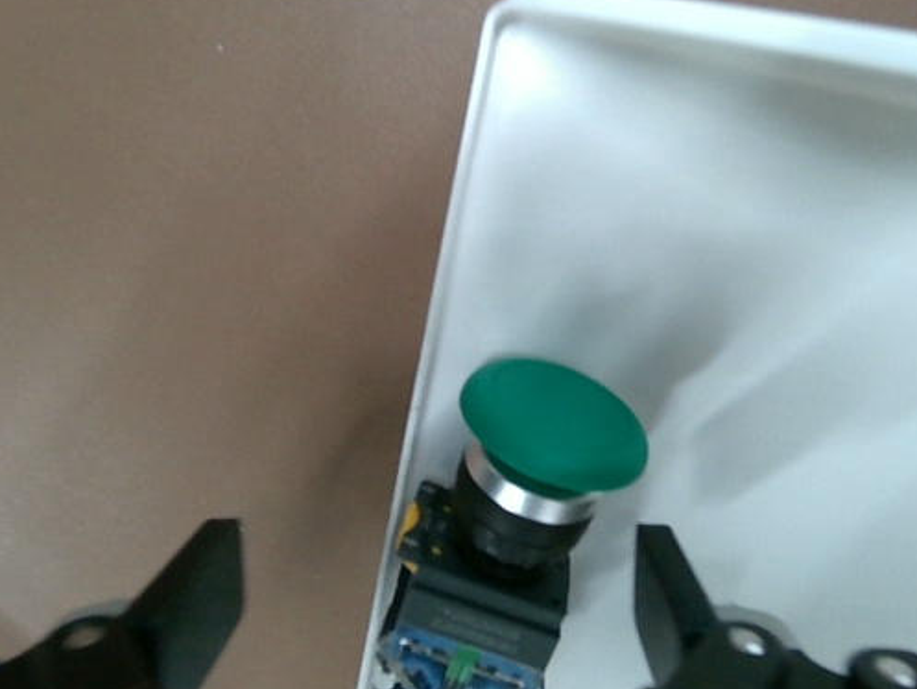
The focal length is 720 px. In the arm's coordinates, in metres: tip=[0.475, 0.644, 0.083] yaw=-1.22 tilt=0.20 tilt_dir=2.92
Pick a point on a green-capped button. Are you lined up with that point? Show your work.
Green-capped button: at (552, 427)
Spot straight below the gripper: (464, 469)
Offset right in the image ≈ 0.024 m
Offset up in the image ≈ 0.010 m
Image right, in the arm's axes = (cos(yaw), sin(yaw)) = (cos(-1.22), sin(-1.22)) = (0.344, -0.939)
Image up, in the arm's axes = (-sin(yaw), cos(yaw)) = (0.939, 0.344)
Move = offset right × image right + offset up × image up = 0.024 × (0.344, -0.939) + 0.010 × (0.939, 0.344) = (0.018, -0.019) m
Goal = tip + move = (0.475, 0.644) + (0.018, -0.019) = (0.493, 0.625) m
Distance to move = √(0.018² + (-0.019)²) = 0.026 m
Lined up (within 0.02 m)? 0.026 ≥ 0.02, so no
